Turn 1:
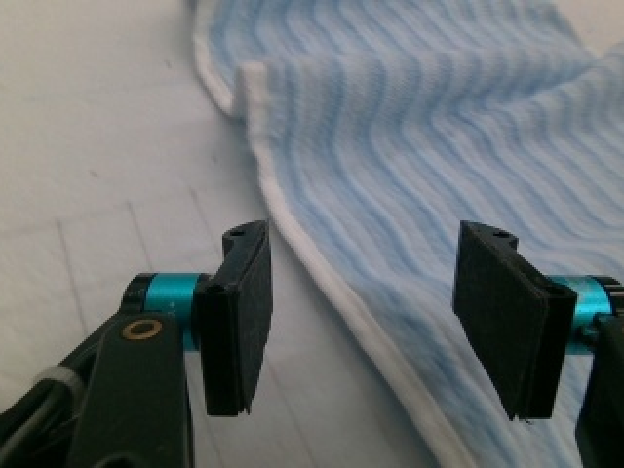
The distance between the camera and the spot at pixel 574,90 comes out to 21.4 cm.
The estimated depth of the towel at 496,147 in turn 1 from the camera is 19.4 cm.
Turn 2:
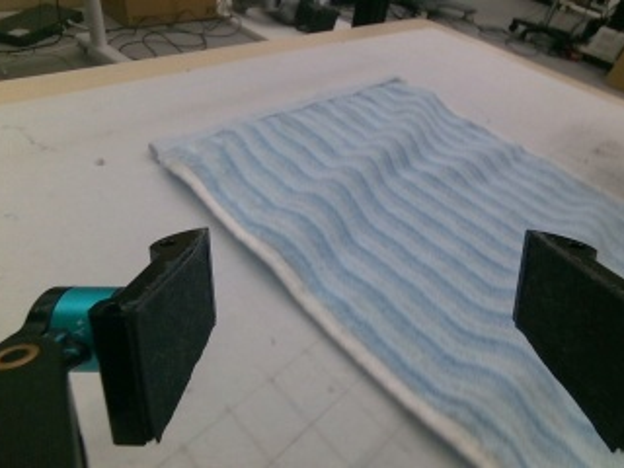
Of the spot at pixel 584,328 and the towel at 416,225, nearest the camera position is the spot at pixel 584,328.
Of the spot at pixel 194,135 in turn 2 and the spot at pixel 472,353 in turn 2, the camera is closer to the spot at pixel 472,353 in turn 2.
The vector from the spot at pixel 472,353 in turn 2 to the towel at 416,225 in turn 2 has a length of 9.0 cm.
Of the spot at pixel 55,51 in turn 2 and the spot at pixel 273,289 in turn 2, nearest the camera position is the spot at pixel 273,289 in turn 2.
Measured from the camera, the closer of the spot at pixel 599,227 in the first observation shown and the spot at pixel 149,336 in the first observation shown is the spot at pixel 149,336 in the first observation shown.
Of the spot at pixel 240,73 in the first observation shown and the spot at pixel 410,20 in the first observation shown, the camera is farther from the spot at pixel 410,20 in the first observation shown.
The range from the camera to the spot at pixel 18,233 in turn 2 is 20.7 cm.
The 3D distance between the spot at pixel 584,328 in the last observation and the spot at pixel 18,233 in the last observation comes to 23.3 cm.
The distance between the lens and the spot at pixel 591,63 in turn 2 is 285.6 cm.
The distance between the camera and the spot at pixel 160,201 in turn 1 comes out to 13.8 cm.
